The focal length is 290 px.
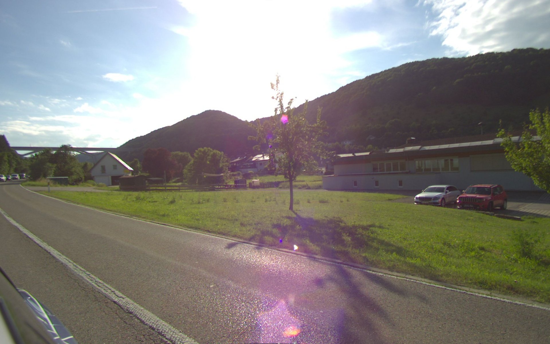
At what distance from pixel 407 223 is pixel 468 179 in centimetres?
2625

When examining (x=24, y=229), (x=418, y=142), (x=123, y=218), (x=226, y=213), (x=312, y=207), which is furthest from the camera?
(x=418, y=142)

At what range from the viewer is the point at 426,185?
33.6 meters

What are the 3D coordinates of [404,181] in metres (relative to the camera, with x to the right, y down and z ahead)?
(16.58, 1.29, 35.38)

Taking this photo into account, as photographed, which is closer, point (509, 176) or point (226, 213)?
point (226, 213)

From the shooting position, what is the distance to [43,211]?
1206 centimetres

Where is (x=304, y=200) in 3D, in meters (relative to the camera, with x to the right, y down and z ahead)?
(2.70, 2.31, 22.86)

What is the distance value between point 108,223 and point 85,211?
4.31 metres

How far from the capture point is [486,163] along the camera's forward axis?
99.4 feet

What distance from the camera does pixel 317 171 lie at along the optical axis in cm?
1432

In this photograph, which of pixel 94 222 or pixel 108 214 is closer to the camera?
pixel 94 222

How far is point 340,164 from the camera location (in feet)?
148

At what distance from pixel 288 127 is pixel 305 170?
2398 millimetres

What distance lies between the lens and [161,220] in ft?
31.9

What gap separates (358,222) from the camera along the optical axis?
11.0 m

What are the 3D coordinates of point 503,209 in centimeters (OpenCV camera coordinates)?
(1568, 253, 1923)

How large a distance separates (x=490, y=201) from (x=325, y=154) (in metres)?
11.0

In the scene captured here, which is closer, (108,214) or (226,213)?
(108,214)

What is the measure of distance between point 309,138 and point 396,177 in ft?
85.5

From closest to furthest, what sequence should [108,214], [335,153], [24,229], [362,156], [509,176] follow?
[24,229] → [108,214] → [335,153] → [509,176] → [362,156]

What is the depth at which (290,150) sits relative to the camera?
13.8m

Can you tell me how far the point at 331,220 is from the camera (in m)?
10.7

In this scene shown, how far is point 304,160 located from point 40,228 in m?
11.7
